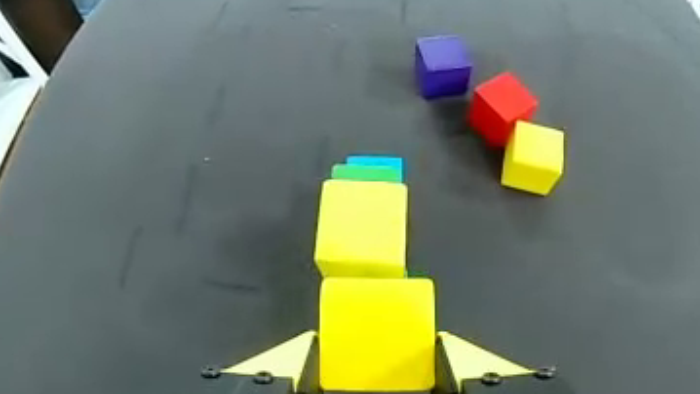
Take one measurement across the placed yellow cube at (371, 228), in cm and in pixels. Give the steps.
Actual span ≈ 3.1 cm
Endpoints: (316, 228), (406, 228)
Span in pixels = 406 - 316 = 90 px
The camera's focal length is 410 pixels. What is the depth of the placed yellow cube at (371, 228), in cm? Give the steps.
Depth = focal length * actual span / span in pixels = 410 * 3.1 / 90 = 14.1 cm
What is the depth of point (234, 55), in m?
0.30
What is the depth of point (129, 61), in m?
0.31
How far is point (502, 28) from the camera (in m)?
0.31
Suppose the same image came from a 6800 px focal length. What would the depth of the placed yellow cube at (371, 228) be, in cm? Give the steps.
Depth = focal length * actual span / span in pixels = 6800 * 3.1 / 90 = 234.2 cm
